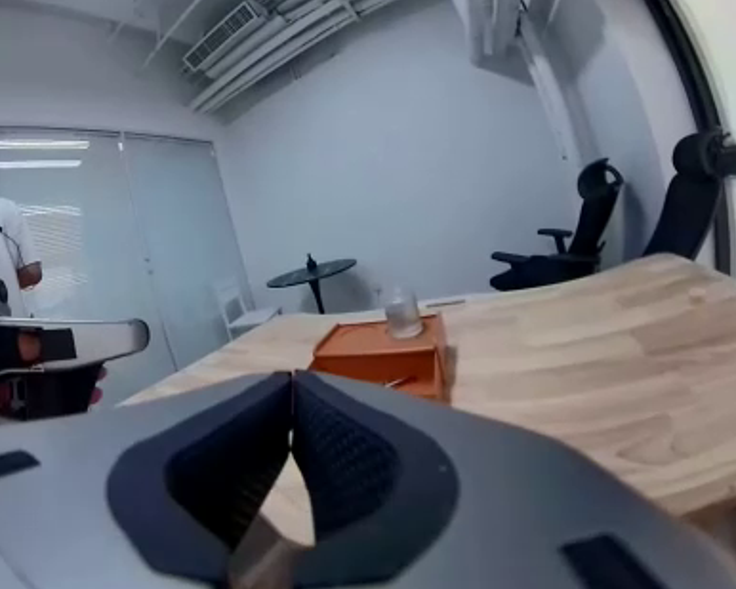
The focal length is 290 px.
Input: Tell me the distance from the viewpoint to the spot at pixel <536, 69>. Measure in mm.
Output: 1419 millimeters.
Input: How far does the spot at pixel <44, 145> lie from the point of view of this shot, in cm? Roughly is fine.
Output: 105 centimeters.
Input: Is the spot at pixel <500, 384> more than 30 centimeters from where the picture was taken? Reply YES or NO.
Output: YES.
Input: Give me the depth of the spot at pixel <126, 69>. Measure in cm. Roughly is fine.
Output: 150 centimeters.
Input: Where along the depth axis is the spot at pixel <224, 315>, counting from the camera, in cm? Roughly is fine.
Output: 229 centimeters.
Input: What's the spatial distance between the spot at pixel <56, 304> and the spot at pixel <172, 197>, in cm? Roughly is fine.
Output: 135 centimeters.
